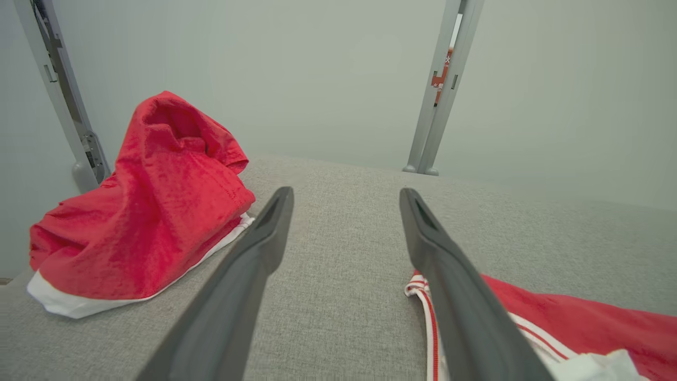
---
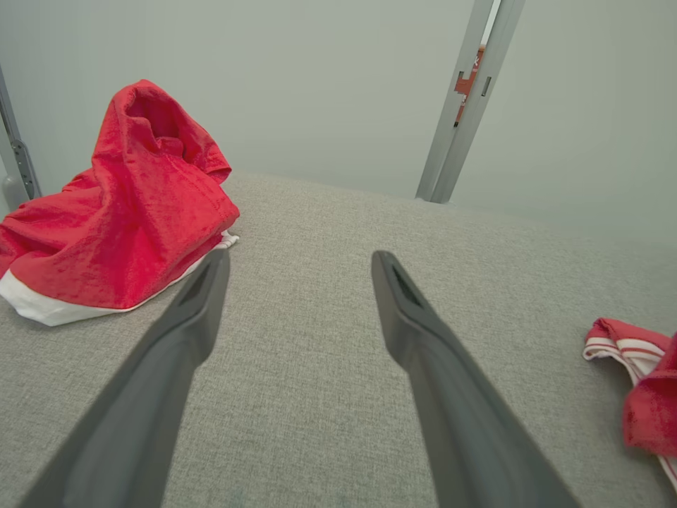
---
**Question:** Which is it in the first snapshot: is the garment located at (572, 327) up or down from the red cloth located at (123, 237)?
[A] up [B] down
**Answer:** [B] down

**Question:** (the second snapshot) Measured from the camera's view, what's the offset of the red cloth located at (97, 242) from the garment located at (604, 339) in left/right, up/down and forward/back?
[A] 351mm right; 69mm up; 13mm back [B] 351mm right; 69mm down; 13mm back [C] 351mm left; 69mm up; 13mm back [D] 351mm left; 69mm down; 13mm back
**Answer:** [C] 351mm left; 69mm up; 13mm back

